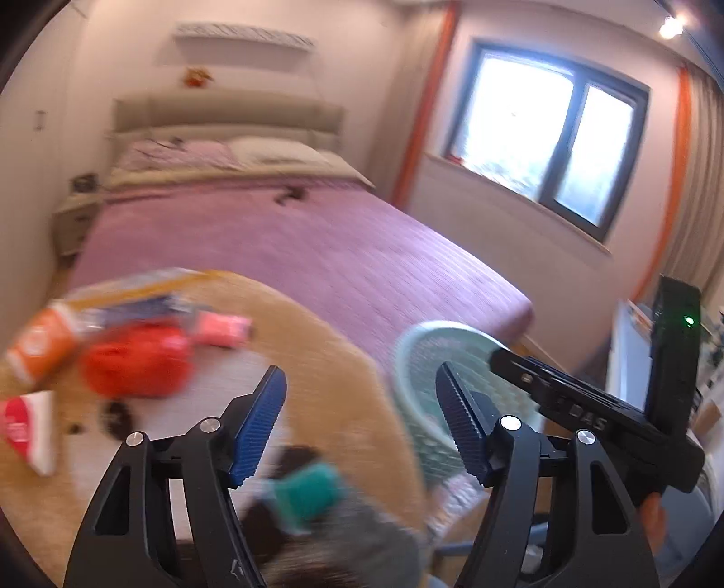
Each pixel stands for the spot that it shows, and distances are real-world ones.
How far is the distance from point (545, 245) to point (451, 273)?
3.289ft

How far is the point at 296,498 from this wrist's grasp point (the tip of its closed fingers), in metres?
0.135

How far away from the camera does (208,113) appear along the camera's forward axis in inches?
55.39

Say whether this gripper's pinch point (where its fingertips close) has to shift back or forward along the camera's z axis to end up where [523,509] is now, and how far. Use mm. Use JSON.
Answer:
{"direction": "back", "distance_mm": 90}

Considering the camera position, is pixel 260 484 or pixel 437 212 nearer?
pixel 260 484

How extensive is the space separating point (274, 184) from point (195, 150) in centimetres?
54.4

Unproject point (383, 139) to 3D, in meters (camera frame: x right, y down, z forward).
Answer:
(0.199, -1.546, 2.371)

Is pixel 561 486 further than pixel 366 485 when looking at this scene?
No

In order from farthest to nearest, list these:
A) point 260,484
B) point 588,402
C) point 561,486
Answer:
point 260,484, point 588,402, point 561,486

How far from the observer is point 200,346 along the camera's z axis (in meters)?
0.279

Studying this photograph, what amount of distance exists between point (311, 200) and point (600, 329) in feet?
6.469

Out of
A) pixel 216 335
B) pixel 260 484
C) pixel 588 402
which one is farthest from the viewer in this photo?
pixel 216 335

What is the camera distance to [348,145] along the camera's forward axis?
2.420 meters

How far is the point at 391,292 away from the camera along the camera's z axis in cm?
85.8

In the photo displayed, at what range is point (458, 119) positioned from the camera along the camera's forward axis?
76.02 inches

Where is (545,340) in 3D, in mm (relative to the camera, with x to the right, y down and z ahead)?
(1302, 288, 1663)

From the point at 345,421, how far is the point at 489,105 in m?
2.467

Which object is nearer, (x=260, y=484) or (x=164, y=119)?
(x=260, y=484)

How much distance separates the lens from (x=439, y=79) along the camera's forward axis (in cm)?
178.2

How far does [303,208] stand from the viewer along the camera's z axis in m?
1.309

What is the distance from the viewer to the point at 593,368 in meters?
1.322

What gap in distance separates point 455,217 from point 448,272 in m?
1.189

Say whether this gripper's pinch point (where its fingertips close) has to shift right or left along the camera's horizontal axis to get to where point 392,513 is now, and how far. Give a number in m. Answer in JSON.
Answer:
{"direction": "right", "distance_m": 0.027}

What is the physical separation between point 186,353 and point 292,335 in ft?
0.462

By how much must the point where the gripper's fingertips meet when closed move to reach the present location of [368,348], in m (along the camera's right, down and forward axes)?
(0.013, 0.077, 0.501)

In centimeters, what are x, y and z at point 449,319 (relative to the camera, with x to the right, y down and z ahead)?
(26.4, 5.8, 82.1)

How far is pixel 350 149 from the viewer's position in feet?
8.045
